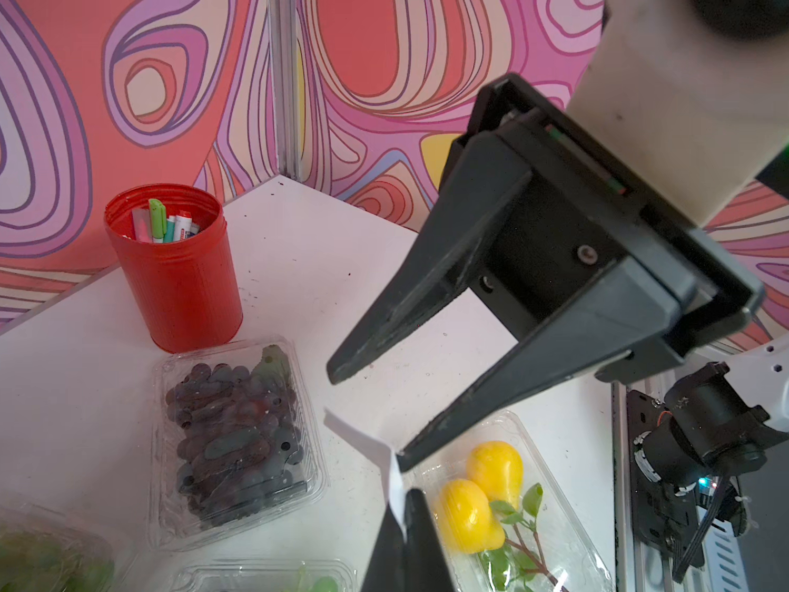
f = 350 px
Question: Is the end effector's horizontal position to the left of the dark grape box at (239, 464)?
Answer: no

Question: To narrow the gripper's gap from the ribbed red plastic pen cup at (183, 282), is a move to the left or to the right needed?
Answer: left

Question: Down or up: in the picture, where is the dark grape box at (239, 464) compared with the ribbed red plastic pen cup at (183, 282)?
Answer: down

